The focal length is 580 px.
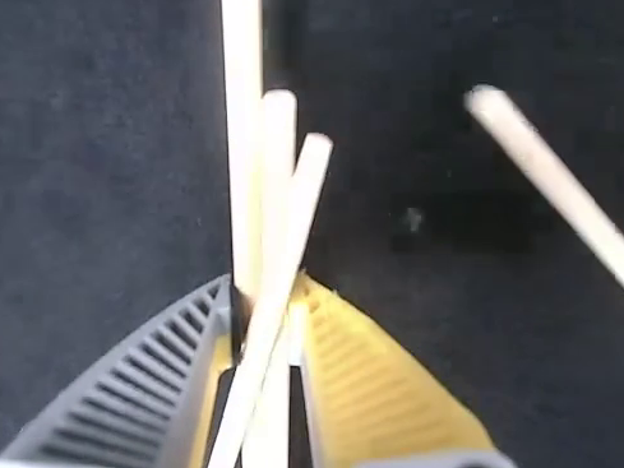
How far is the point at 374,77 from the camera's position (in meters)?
0.12

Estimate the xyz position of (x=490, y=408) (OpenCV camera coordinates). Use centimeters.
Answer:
(4.8, 4.7, 16.5)

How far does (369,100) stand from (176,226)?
0.05 m

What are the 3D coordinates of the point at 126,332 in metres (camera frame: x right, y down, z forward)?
(-0.048, 0.025, 0.149)

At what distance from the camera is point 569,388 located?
0.16 m

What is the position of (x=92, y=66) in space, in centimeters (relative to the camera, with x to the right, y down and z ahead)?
(-4.5, -3.4, 11.6)

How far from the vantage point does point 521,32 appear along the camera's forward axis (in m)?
0.12

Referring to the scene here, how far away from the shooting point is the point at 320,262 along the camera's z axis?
141 mm

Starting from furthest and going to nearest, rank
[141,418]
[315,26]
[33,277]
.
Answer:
[33,277] → [315,26] → [141,418]

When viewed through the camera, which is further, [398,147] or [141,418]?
[398,147]

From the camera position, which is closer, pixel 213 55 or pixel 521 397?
pixel 213 55

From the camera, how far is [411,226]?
13.7cm

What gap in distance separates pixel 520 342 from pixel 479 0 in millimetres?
86

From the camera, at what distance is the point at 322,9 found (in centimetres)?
11.3

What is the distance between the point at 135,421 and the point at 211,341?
24 millimetres

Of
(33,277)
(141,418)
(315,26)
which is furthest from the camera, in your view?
(33,277)

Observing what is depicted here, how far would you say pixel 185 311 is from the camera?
0.12 meters

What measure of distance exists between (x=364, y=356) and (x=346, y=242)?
0.120ft

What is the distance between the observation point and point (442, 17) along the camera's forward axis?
114 millimetres

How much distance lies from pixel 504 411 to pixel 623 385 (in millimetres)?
31

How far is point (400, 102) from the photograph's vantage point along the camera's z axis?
0.403 feet

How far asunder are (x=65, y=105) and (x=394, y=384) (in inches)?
3.42
